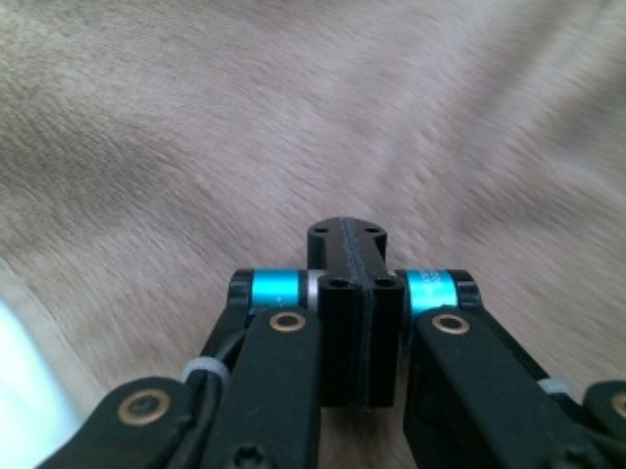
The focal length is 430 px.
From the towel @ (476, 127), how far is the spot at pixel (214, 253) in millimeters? 104
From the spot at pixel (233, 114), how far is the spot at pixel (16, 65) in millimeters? 85
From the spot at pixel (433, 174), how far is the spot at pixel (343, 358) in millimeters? 84
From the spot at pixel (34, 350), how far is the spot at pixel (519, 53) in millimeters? 203
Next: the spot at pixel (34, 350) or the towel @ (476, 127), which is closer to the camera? spot at pixel (34, 350)
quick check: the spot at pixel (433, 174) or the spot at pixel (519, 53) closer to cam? spot at pixel (433, 174)
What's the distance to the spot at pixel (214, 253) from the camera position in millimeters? 121
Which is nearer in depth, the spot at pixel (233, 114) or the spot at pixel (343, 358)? spot at pixel (343, 358)
